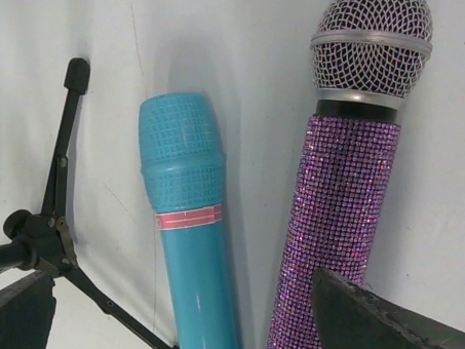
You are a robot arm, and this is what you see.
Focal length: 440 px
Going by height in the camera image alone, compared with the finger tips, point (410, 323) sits lower.
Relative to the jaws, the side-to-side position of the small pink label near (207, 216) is 0.013 metres to the right.
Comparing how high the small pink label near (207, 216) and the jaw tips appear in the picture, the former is higher.
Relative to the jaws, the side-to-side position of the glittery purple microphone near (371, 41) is 0.076 metres to the right.
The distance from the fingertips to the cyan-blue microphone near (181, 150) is 0.094 metres.
